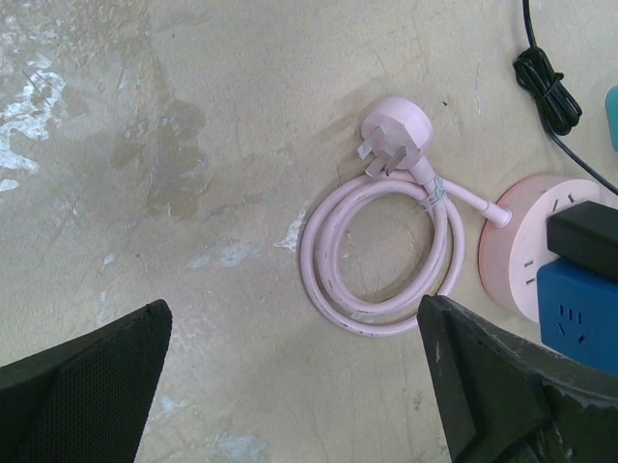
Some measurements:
Prompt: Report the depth value at pixel x=63, y=44. (Unit: mm) No need to be exact. Tell me briefly.
Response: Approximately 183 mm.

Prompt: Estimate how far from the lens pixel x=292, y=230 is. (Unit: mm) No need to be exact. Answer in a sentence.
Response: The depth is 234 mm.

Prompt: Depth estimate for pixel x=7, y=119, please. (Unit: mm) No need to be exact. Tell me briefly.
Response: Looks like 183 mm.

Prompt: need distance pixel x=209, y=93 to pixel x=66, y=304
(Unit: mm) No need to be exact. Answer in a sentence.
Response: That's roughly 125 mm.

